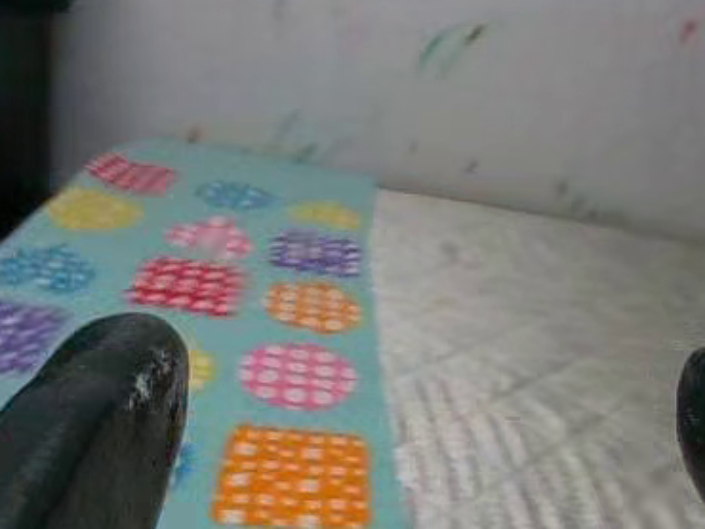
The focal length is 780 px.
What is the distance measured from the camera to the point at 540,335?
40.38 inches

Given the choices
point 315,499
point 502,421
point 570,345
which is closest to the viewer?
point 315,499

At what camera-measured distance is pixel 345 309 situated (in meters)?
1.00

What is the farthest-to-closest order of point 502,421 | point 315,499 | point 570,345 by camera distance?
point 570,345
point 502,421
point 315,499

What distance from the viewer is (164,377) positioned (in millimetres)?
92

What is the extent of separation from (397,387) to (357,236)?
0.42 m

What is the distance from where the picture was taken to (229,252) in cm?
109.5

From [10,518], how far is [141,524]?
0.03 metres

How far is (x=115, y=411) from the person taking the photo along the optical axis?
7.8 cm

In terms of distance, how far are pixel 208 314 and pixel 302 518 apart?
0.35 meters

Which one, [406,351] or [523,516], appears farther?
[406,351]

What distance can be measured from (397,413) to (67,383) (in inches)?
29.16

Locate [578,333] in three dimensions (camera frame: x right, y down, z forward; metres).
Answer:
(0.312, 0.096, 1.052)

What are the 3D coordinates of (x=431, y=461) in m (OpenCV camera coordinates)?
(0.077, 0.191, 0.734)

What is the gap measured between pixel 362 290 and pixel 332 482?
1.347 ft

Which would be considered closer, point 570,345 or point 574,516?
point 574,516

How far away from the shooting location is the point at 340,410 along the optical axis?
2.603 feet

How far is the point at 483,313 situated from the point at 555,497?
1.264 ft

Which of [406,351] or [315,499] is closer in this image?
[315,499]

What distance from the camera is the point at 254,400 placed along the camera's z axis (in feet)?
2.57

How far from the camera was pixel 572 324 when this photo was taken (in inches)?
42.60

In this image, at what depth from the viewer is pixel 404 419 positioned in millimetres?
793

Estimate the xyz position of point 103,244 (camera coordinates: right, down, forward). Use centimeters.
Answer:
(-32.7, -2.5, 103.8)
